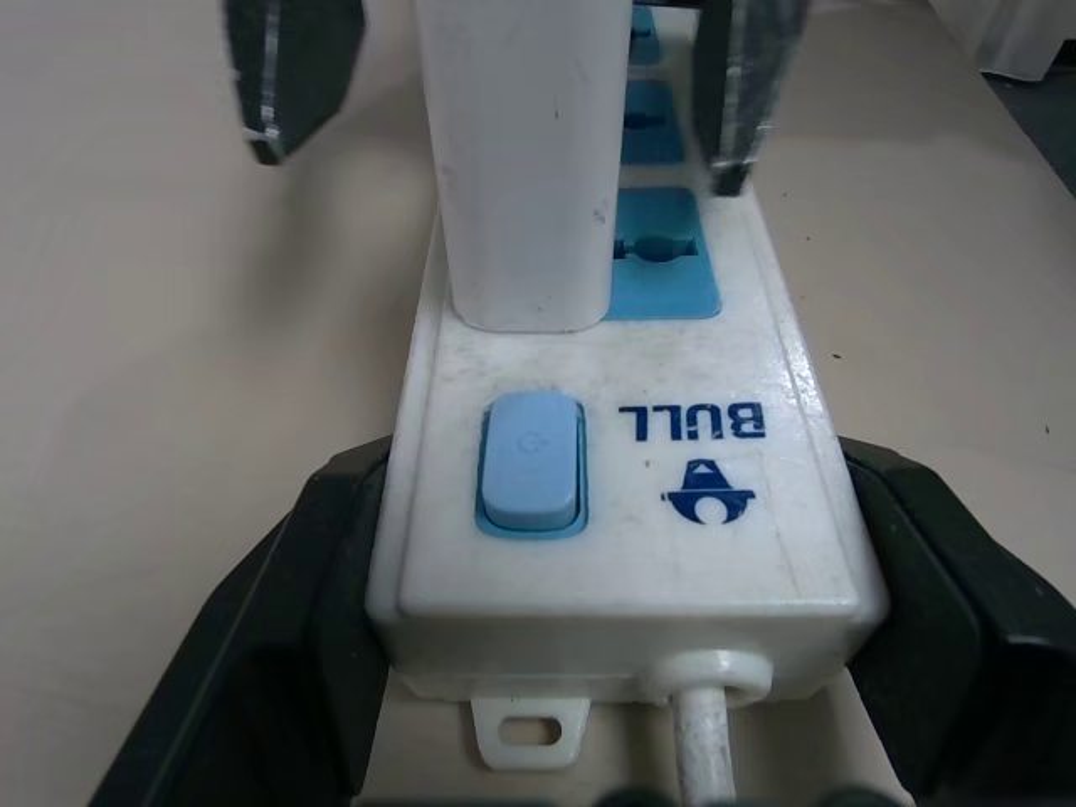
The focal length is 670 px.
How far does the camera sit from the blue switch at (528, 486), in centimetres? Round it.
8
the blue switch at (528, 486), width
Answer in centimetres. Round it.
1
